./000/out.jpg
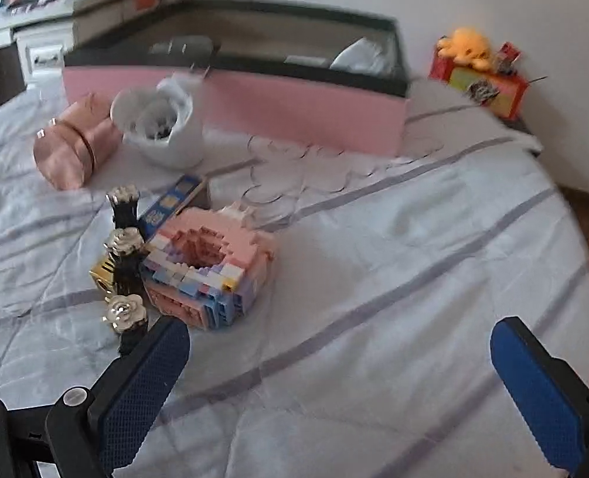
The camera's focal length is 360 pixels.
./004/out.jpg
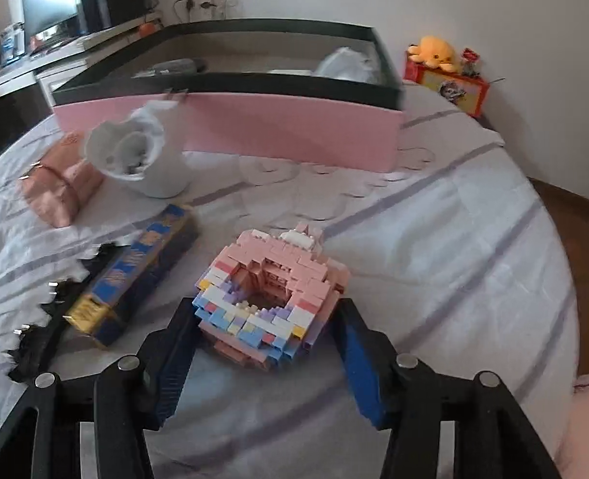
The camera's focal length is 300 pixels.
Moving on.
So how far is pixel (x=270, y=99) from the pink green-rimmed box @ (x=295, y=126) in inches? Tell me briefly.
I'd say 0.9 in.
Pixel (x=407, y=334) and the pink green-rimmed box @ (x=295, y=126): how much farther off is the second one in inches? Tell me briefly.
2.3 in, approximately.
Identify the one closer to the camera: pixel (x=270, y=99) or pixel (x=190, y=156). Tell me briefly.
Pixel (x=270, y=99).
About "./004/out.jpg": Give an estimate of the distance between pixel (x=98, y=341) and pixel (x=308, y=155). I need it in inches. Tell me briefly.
Roughly 6.2 in.
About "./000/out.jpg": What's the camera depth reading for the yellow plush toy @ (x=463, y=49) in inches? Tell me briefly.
The depth is 37.6 in.
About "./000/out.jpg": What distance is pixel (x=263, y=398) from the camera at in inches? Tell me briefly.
Depth: 4.7 in.
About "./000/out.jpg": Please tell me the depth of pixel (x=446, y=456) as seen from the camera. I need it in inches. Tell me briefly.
About 4.1 in.
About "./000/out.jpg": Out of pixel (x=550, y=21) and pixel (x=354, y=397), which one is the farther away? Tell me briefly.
Pixel (x=550, y=21) is farther.
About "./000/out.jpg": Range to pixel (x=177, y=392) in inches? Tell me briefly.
That's 4.7 in.
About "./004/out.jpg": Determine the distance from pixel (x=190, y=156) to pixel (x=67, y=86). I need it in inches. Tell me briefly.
I get 5.9 in.
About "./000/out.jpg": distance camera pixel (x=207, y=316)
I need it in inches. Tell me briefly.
The depth is 5.4 in.
